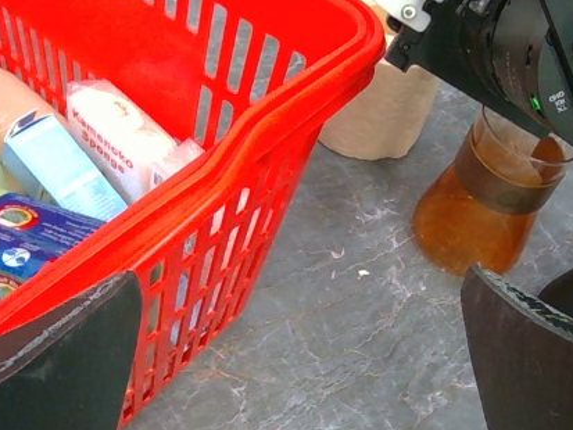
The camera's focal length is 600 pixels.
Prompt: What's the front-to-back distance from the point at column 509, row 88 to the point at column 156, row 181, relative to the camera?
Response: 5.1 inches

